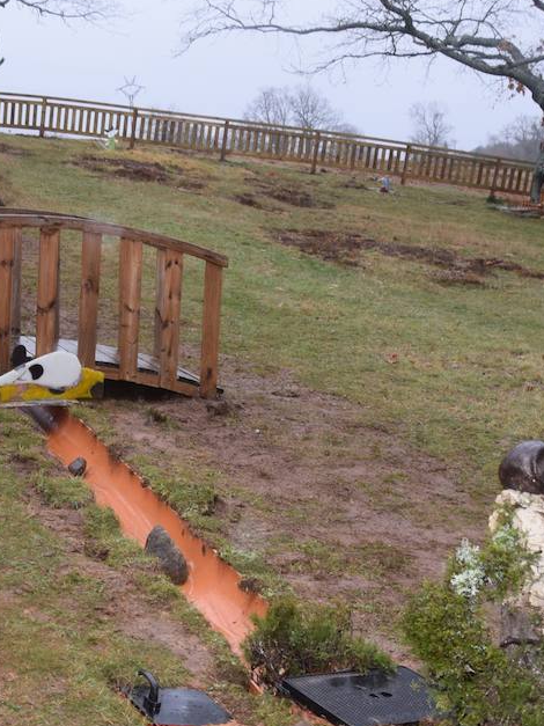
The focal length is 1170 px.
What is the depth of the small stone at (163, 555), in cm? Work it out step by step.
Edges: (149, 532), (185, 582)
True span ≈ 36.0 cm
Span in pixels = √((185 - 149)² + (582 - 532)²) = 62 px
Depth = focal length · true span / span in pixels = 1170 · 36.0 / 62 = 679.4 cm
